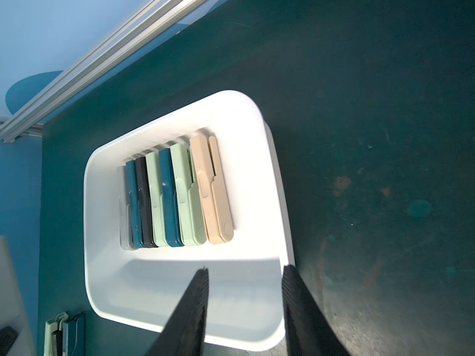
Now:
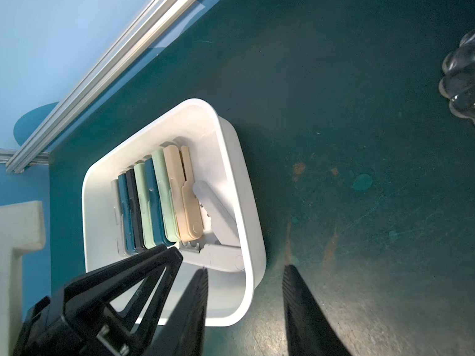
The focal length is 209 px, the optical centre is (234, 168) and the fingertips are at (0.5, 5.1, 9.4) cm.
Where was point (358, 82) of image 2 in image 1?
[427, 96]
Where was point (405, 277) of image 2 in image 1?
[460, 319]
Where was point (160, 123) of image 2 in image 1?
[186, 112]
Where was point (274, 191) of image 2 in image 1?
[310, 203]
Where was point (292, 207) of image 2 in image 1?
[329, 224]
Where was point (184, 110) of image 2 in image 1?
[218, 100]
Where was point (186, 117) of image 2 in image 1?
[218, 108]
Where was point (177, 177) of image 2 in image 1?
[206, 171]
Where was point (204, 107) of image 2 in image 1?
[243, 101]
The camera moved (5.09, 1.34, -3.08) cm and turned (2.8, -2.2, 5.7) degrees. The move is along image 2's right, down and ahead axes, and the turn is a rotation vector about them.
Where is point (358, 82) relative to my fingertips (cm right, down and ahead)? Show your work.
In image 1: (427, 96)
Lens distortion: small
With the camera's turn undone = (427, 96) rotated by (-2.8, 2.2, -5.7) degrees = (431, 85)
Shift in x = 431 - 358 = 73 px
Pixels from centre = 431 - 234 = 197 px
Depth = (focal length * move right - pixels from centre * move ahead) / shift = (209 * 5.09 - 197 * (-3.08)) / 73 = (1063.81 - (-606.76)) / 73 = 1670.57 / 73 = 22.9 cm
Right of the camera ~ 13.6 cm
Down from the camera ~ -8.8 cm
From the fingertips = (right, down, depth) - fingertips = (13.6, -8.8, 22.9) - (0.5, 5.1, 9.4) = (13.1, -13.9, 13.5) cm
Between the fingers? no
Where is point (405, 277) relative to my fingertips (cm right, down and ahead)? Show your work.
In image 1: (460, 319)
Lens distortion: small
With the camera's turn undone = (460, 319) rotated by (-2.8, 2.2, -5.7) degrees = (503, 317)
Shift in x = 503 - 405 = 98 px
Pixels from centre = 503 - 234 = 269 px
Depth = (focal length * move right - pixels from centre * move ahead) / shift = (209 * 5.09 - 269 * (-3.08)) / 98 = (1063.81 - (-828.52)) / 98 = 1892.33 / 98 = 19.3 cm
Right of the camera ~ 15.8 cm
Down from the camera ~ 9.5 cm
From the fingertips = (right, down, depth) - fingertips = (15.8, 9.5, 19.3) - (0.5, 5.1, 9.4) = (15.3, 4.4, 9.9) cm
Between the fingers? no
